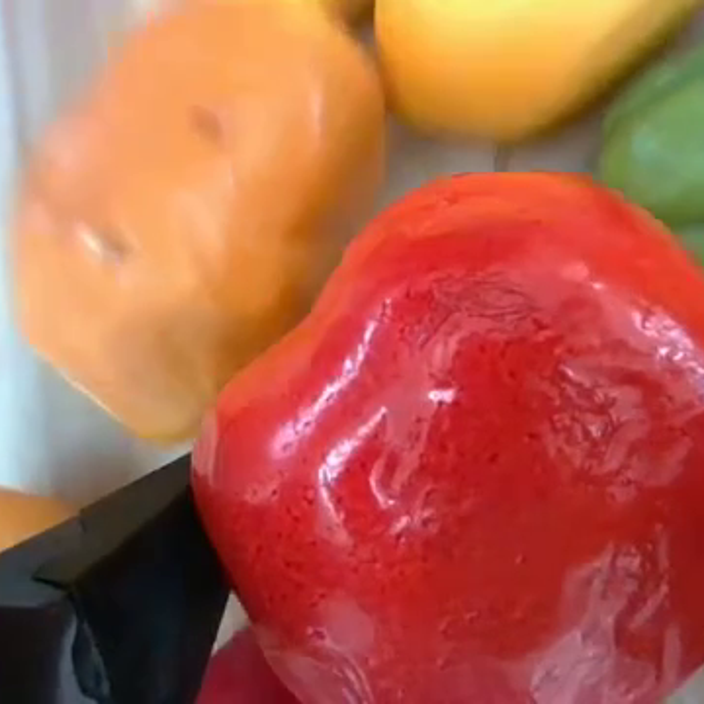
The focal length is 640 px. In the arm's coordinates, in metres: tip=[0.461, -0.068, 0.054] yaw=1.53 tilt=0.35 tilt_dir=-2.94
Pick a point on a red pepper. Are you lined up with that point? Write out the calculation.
Red pepper: pixel (503, 431)
Spot straight below the gripper: (469, 469)
Error right in the picture ≈ 0.004 m
Error up in the picture ≈ 0.012 m
Picture right, in the arm's axes = (cos(yaw), sin(yaw)) = (cos(1.53), sin(1.53)) = (0.041, 0.999)
Picture up, in the arm's axes = (-sin(yaw), cos(yaw)) = (-0.999, 0.041)
Move = error right × picture right + error up × picture up = 0.004 × (0.041, 0.999) + 0.012 × (-0.999, 0.041) = (-0.012, 0.004) m
Target = tip + move = (0.461, -0.068) + (-0.012, 0.004) = (0.449, -0.064) m
Distance to move = √((-0.012)² + 0.004²) = 0.013 m
Lined up (within 0.02 m)? 0.013 < 0.02, so yes
